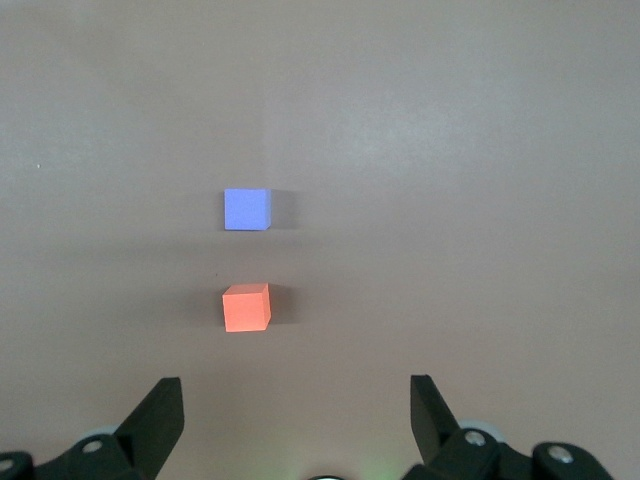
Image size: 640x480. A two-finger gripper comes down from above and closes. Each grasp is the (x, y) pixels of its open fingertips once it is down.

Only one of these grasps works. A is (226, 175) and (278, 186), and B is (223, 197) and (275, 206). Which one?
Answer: B

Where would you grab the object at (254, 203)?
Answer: [[246, 231], [249, 185]]

